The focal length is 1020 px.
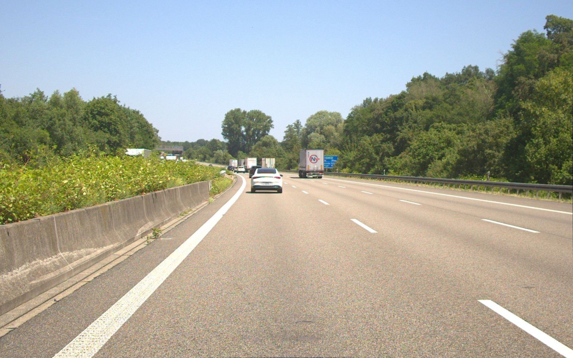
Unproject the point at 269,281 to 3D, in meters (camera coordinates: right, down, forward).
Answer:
(-0.20, 1.42, 13.76)

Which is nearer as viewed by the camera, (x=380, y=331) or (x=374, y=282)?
(x=380, y=331)

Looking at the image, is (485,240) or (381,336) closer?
(381,336)

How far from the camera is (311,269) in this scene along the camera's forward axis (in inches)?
602

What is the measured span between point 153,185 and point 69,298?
471 inches

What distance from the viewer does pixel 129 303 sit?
11409 millimetres

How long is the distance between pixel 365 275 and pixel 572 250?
233 inches

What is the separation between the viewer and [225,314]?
10.6m

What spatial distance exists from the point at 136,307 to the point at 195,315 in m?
0.85

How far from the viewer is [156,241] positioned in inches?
788

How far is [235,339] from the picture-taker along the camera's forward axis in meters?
9.09

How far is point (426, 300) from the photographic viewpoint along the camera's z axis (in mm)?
11765

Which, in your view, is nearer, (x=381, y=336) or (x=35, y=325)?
(x=381, y=336)

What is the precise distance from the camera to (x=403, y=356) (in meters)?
8.33

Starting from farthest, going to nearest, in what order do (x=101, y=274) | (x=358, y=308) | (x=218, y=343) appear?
(x=101, y=274), (x=358, y=308), (x=218, y=343)

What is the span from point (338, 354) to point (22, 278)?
435 centimetres

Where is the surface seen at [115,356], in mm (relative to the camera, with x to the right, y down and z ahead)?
(-1360, 1451, 8230)

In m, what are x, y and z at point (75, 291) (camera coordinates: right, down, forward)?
(-2.60, 1.43, 12.68)

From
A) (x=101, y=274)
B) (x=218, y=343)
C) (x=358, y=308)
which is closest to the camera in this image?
(x=218, y=343)

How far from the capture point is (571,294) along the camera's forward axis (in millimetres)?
12381

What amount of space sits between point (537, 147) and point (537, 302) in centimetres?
5409

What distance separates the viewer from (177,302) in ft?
37.8

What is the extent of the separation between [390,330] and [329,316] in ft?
3.49
